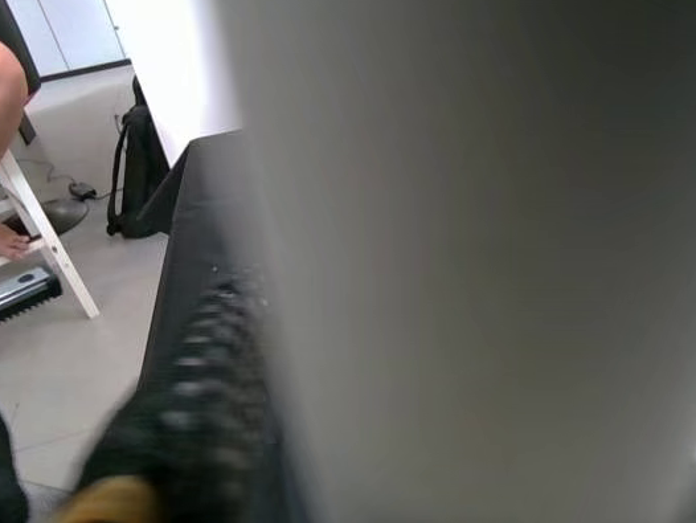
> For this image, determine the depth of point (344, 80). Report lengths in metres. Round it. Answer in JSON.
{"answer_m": 0.04}
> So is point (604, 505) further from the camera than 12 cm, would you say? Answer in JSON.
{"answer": false}
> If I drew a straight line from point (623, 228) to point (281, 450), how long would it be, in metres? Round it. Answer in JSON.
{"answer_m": 0.06}
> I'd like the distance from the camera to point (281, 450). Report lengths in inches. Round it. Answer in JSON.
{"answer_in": 3}
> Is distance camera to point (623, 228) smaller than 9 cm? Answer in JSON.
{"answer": true}
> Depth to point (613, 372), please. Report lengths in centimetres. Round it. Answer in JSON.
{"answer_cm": 5}
